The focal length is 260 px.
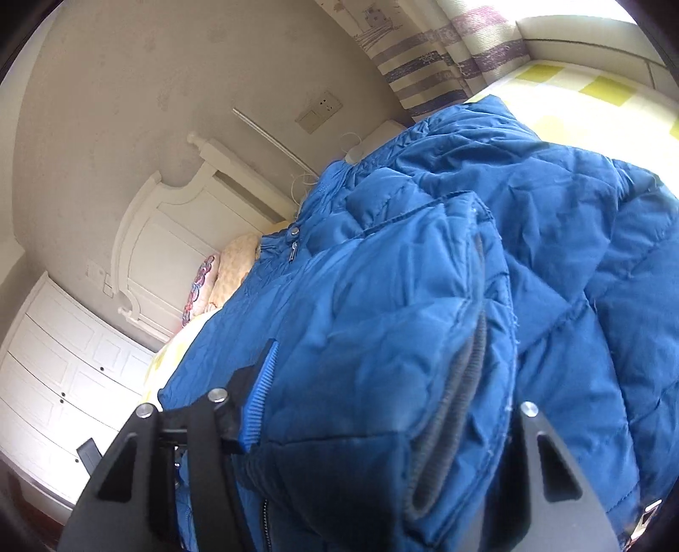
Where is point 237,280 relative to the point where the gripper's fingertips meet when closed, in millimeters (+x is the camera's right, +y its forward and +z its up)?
(-379, 804, 34)

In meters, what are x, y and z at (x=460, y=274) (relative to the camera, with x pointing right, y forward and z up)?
(0.039, 0.077, 0.002)

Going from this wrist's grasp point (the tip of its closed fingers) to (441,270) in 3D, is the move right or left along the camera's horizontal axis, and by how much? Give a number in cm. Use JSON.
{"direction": "right", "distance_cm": 3.2}

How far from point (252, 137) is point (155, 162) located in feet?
1.636

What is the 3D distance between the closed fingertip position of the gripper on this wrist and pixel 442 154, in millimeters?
135

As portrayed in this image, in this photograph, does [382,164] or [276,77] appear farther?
[276,77]

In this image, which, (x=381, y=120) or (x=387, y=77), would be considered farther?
(x=381, y=120)

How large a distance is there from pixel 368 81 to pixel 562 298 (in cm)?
101.7

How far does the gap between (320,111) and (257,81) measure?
0.277 metres

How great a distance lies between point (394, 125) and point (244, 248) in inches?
30.23

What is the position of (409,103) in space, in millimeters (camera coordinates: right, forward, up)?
(195, 587, 487)

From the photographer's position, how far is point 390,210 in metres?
0.150

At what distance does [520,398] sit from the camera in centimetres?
6.6

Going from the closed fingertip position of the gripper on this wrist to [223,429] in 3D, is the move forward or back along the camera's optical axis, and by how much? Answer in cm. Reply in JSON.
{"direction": "back", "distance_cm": 6.6}

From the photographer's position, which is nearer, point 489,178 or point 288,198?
point 489,178

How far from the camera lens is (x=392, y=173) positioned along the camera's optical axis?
0.173 m

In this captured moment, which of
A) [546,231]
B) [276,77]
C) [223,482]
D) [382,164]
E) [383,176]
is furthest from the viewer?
[276,77]

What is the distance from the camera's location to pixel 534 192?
9.1cm

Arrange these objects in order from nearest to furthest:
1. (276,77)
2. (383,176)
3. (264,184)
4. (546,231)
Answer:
(546,231)
(383,176)
(276,77)
(264,184)

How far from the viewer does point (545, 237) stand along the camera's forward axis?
8.1 cm

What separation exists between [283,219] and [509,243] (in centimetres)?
109.7

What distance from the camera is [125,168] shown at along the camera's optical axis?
87.8 centimetres

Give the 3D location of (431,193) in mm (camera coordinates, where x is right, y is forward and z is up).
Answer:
(53, 139, 50)

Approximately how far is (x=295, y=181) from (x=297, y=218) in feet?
2.604

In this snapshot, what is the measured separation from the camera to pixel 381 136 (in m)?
0.800

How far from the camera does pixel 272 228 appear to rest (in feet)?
3.571

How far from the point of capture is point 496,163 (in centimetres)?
11.3
